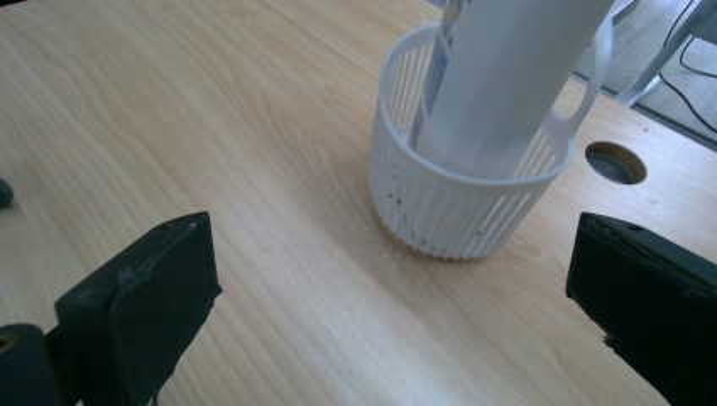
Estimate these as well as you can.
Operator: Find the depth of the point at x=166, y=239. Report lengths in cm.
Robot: 7.3 centimetres
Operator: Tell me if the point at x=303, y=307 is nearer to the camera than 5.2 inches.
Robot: Nope
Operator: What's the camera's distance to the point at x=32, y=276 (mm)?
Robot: 221 millimetres
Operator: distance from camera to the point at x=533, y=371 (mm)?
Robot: 206 millimetres
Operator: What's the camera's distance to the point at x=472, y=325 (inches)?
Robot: 8.6 inches
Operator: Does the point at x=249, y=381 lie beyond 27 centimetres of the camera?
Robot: Nope
